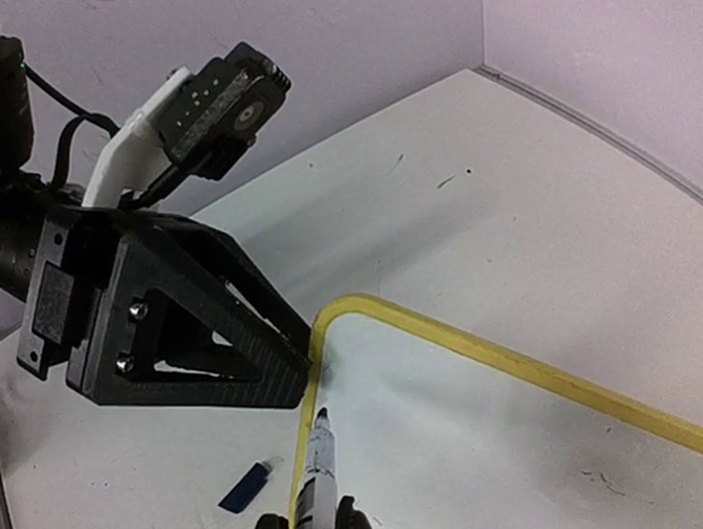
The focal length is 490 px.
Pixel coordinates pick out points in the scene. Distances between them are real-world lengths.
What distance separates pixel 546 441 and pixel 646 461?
3.4 centimetres

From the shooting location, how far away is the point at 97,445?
0.35 meters

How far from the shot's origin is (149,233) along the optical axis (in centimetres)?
15.8

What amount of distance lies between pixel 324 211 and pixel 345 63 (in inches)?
7.49

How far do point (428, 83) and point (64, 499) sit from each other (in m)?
0.63

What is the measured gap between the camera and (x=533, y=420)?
5.46 inches

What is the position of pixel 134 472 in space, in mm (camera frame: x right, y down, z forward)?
(-167, 161, 329)

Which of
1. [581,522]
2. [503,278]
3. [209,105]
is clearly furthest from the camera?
[503,278]

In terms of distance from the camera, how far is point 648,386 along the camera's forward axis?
0.32 m

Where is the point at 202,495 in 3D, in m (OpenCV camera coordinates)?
(-0.105, 0.166, 0.314)

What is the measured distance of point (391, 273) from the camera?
41.9 centimetres

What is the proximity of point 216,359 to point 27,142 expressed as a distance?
13.1cm

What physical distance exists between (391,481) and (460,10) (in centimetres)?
59.7

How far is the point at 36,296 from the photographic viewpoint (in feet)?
0.49

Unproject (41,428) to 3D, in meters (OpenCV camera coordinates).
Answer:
(-0.278, 0.147, 0.362)

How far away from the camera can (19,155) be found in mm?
178

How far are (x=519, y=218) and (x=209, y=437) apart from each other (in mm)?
330

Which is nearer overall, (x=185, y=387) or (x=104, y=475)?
(x=185, y=387)

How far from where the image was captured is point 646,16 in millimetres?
399

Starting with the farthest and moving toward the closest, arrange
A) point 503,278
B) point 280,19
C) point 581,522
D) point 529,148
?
point 529,148
point 280,19
point 503,278
point 581,522

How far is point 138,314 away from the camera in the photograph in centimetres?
15.9

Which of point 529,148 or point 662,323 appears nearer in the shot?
point 662,323

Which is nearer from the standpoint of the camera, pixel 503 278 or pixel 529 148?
pixel 503 278
